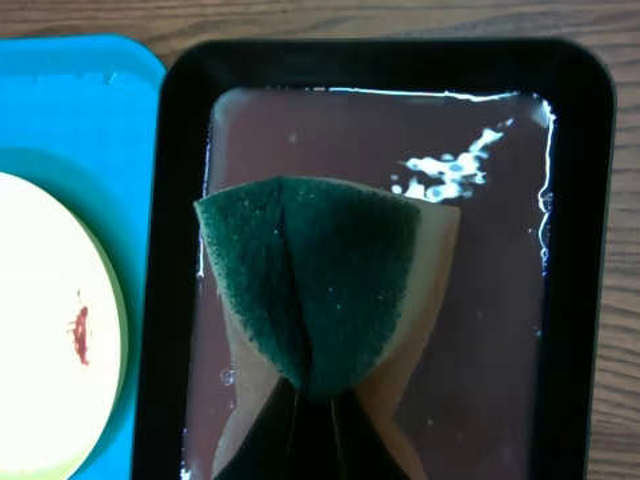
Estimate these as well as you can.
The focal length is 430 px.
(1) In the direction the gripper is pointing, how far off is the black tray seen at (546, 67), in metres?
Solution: 0.118 m more.
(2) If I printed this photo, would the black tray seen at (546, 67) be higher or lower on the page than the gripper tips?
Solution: In the photo, the black tray seen at (546, 67) appears higher than the gripper tips.
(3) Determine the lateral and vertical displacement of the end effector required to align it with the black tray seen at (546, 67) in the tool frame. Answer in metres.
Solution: The alignment correction needed for the black tray seen at (546, 67) in gripper coordinates is 0.095 m right and 0.062 m up.
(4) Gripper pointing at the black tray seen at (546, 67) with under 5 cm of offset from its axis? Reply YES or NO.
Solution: NO
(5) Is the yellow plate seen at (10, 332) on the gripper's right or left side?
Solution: Left.
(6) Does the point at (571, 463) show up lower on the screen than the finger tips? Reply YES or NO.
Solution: YES.
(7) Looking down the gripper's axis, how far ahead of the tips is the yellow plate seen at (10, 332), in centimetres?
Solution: It's 13.2 cm.
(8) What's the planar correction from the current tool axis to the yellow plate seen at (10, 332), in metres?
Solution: It's 0.178 m left and 0.083 m down in the gripper's frame.
